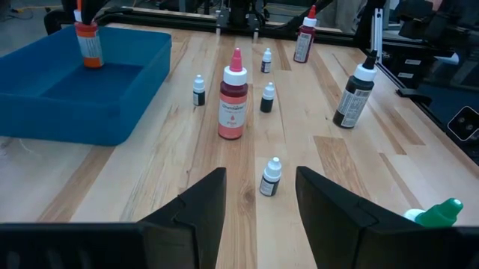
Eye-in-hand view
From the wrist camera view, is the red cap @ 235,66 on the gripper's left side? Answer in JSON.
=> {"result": true}
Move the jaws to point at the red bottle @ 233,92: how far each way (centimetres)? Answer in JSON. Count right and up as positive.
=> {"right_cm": -2.0, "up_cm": 0.6}
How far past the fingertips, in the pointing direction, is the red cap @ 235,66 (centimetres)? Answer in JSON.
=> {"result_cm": 19.7}
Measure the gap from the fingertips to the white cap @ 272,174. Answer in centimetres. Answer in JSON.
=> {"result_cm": 14.5}
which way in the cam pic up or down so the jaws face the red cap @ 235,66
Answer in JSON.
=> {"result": "up"}
